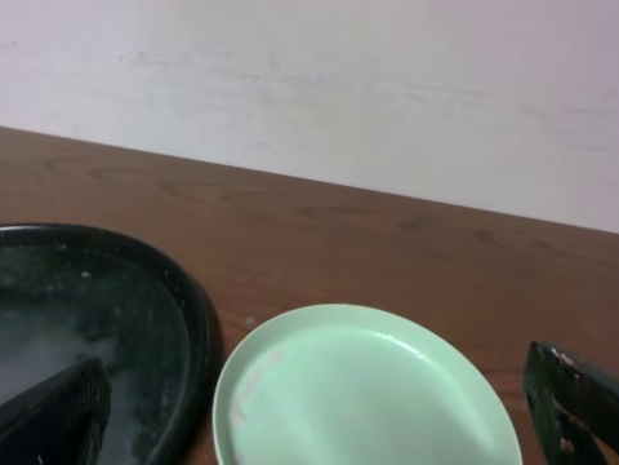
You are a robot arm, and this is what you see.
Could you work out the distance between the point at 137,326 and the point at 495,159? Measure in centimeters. 48.9
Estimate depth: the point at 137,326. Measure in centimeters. 33.4
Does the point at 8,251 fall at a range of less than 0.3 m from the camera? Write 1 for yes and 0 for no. 0
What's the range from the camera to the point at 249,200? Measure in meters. 0.560
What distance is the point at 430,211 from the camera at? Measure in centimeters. 58.7
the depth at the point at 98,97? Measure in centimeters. 65.6
